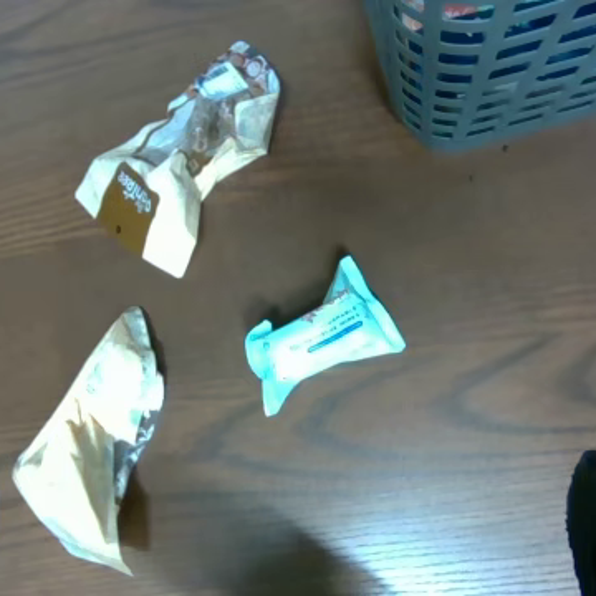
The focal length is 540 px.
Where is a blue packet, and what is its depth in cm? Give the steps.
Pixel: (325, 336)
Endpoints: (250, 365), (378, 300)
Apparent size = sqrt((378 - 250)^2 + (365 - 300)^2) = 144 px
Actual size ≈ 11.6 cm
Depth = focal length * actual size / apparent size = 540 * 11.6 / 144 = 43.5 cm
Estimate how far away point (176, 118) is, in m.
0.519
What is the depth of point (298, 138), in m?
0.501
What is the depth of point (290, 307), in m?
0.471
